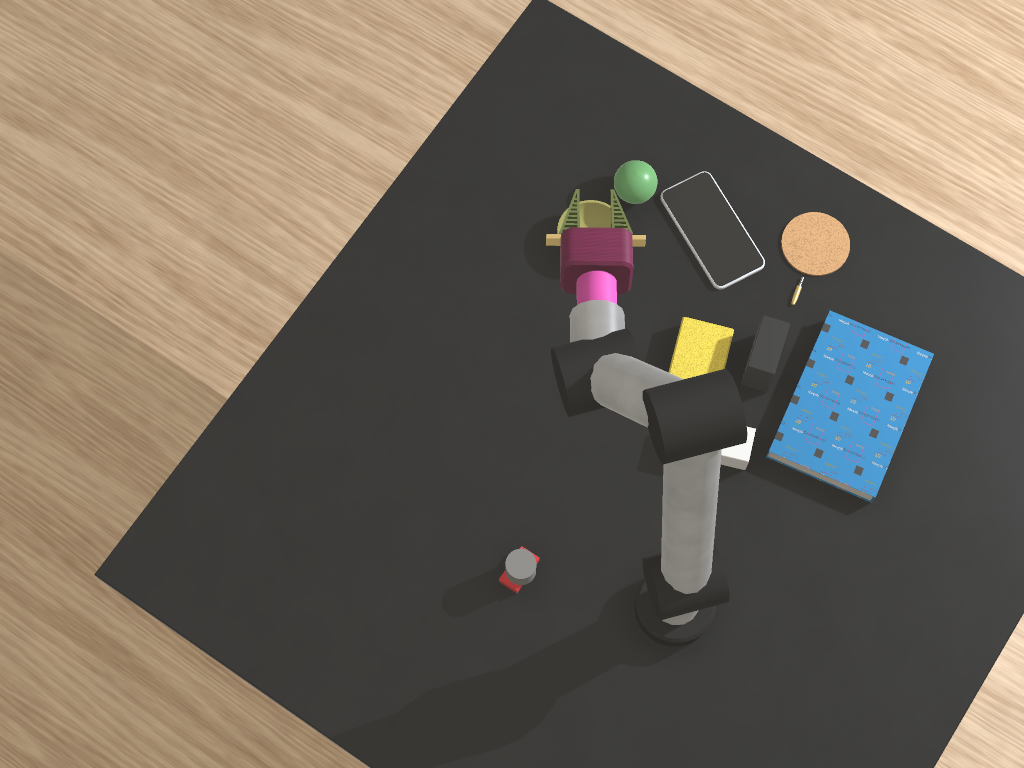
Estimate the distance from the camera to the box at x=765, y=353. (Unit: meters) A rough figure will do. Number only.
2.1
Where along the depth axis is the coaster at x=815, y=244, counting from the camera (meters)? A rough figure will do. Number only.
2.2
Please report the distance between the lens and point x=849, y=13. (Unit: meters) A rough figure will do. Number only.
3.1
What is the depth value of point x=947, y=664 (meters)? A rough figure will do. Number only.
2.0
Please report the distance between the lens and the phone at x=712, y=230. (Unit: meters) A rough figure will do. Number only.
2.2
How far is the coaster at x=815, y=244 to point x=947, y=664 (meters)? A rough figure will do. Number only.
0.6
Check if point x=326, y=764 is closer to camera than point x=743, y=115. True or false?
False.
